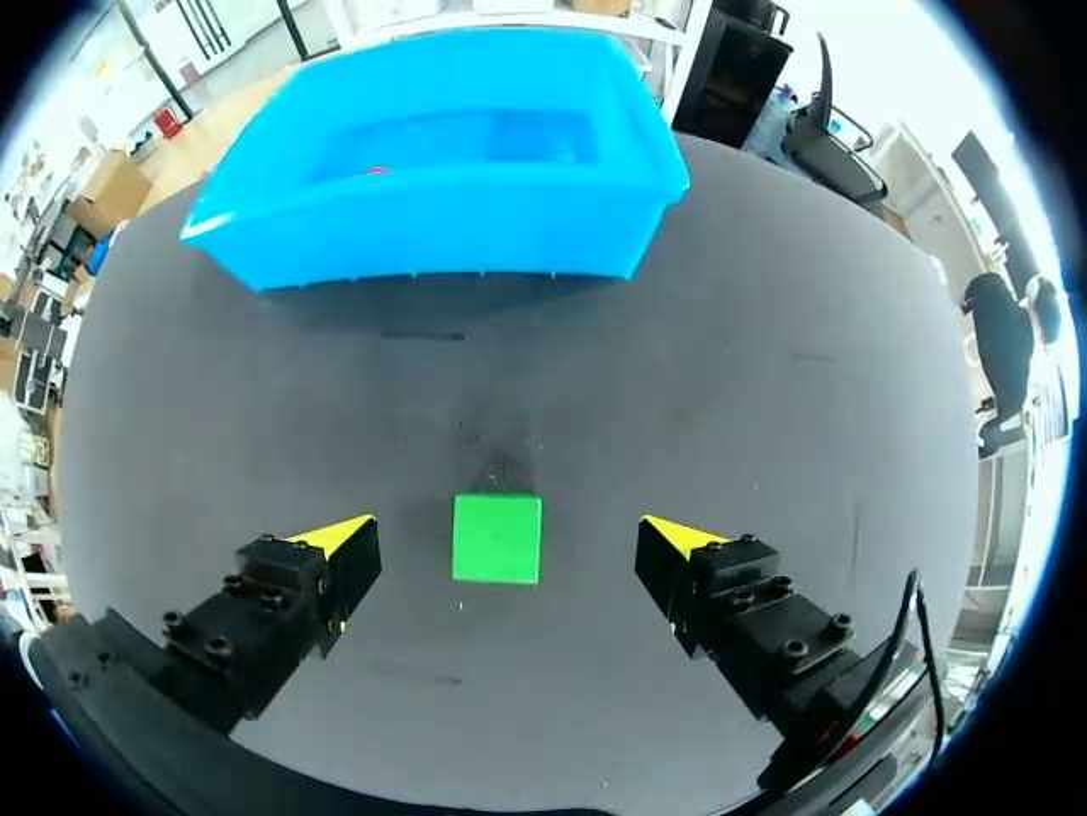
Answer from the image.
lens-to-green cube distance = 11 centimeters.
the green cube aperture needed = 3 centimeters.
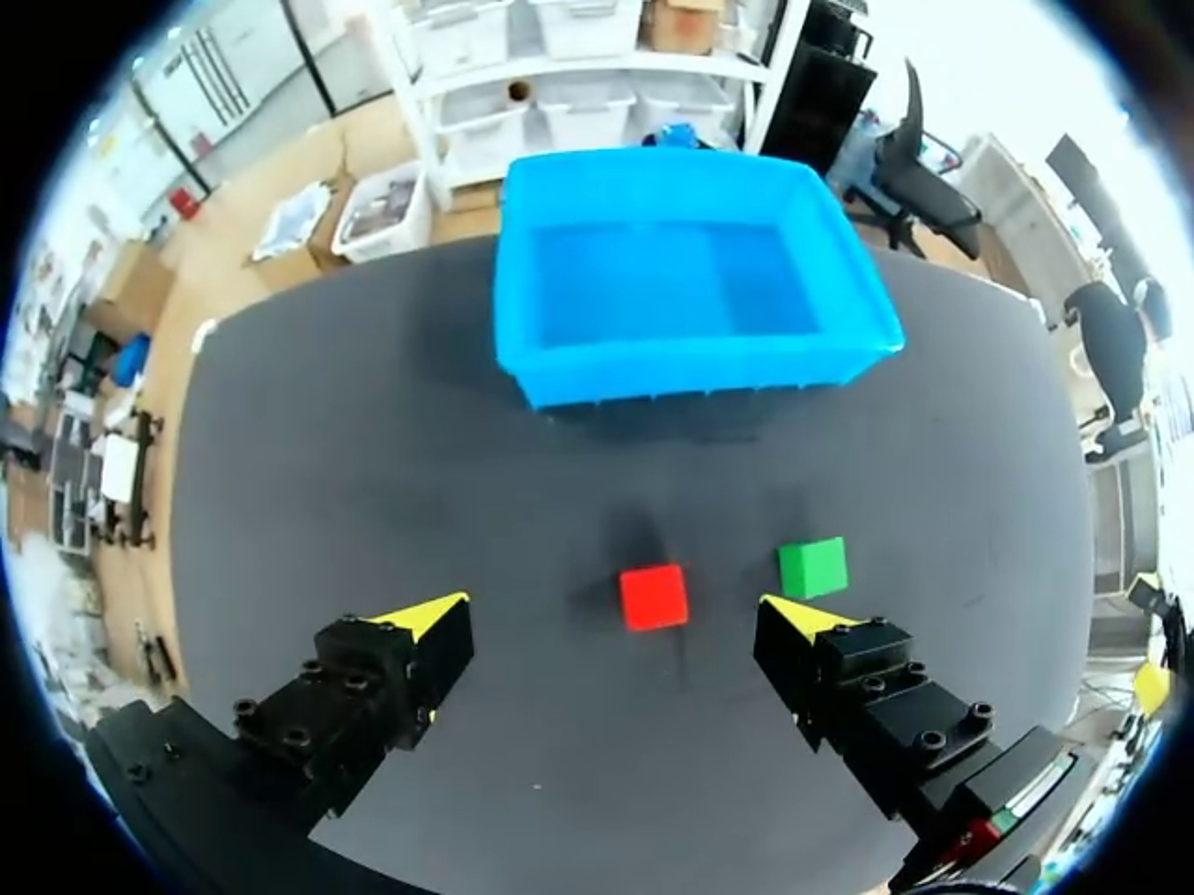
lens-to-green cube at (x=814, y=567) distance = 19 centimeters.
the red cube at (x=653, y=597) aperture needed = 3 centimeters.
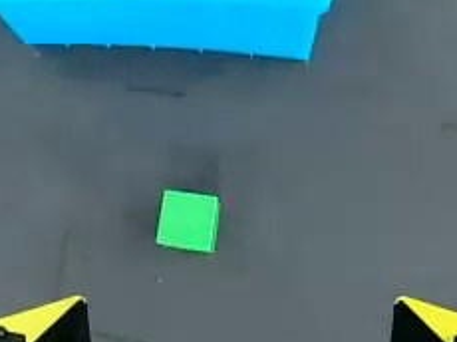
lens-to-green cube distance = 22 centimeters.
